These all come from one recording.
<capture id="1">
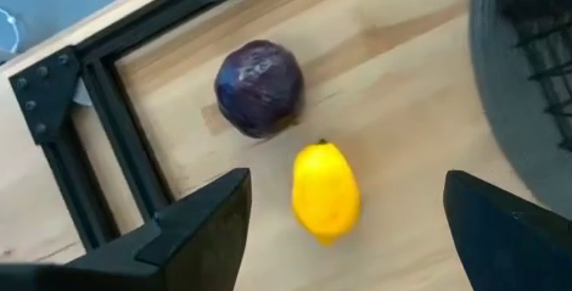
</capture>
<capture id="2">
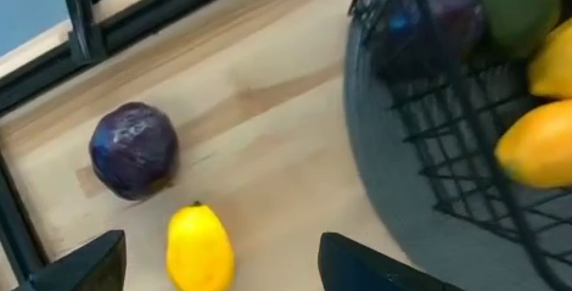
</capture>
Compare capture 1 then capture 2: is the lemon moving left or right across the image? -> left
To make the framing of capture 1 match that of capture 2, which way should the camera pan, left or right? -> right
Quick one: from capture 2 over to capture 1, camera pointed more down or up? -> down
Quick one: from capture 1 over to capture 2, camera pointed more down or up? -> up
